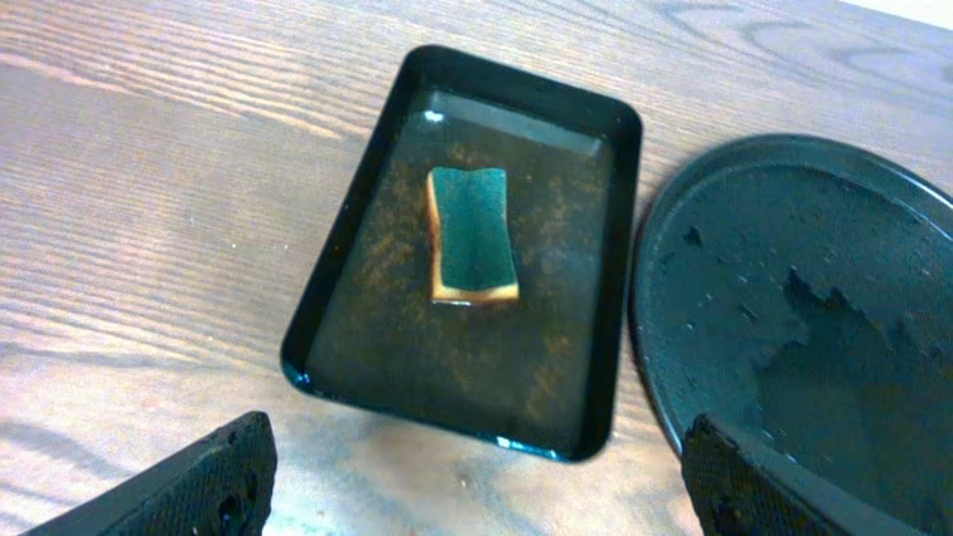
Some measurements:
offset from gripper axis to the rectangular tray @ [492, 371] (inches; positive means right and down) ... (0.3, 4.8)
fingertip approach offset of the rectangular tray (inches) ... 6.9
